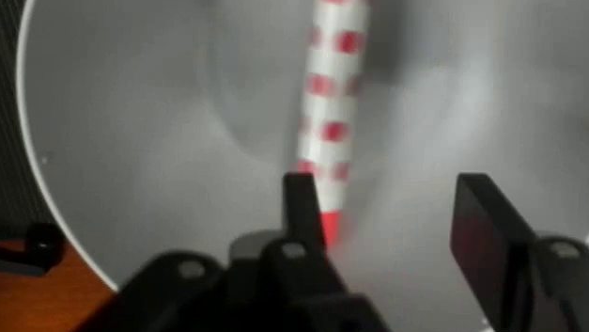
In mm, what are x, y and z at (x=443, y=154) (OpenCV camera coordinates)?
(55, -4, 257)

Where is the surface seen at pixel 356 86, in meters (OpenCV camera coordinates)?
(0.022, -0.028, 0.247)

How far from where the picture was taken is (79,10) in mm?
191

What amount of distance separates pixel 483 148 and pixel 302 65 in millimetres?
71

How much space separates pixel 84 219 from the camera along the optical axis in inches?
8.41

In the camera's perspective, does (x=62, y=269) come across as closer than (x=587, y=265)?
No

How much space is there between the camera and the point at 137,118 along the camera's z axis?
23.0cm

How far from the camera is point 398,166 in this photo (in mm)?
262

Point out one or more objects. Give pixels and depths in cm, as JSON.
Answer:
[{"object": "bowl", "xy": [121, 84], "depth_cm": 22.1}]

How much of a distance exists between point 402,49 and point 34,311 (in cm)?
114.7

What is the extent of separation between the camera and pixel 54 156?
0.666 feet

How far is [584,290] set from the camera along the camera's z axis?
0.111 metres

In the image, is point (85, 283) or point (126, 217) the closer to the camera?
point (126, 217)

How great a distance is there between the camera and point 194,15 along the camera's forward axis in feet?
0.770

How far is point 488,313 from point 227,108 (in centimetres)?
13.6

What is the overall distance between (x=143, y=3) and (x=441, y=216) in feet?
0.421

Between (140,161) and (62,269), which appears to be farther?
(62,269)

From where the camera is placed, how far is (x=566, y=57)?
0.699ft
